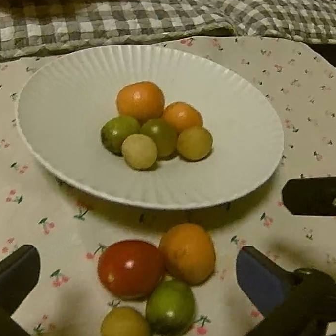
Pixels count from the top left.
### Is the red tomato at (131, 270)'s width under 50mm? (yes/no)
yes

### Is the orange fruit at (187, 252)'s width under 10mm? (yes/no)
no

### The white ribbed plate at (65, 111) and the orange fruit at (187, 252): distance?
157mm

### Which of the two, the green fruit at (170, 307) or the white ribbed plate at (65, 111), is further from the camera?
the white ribbed plate

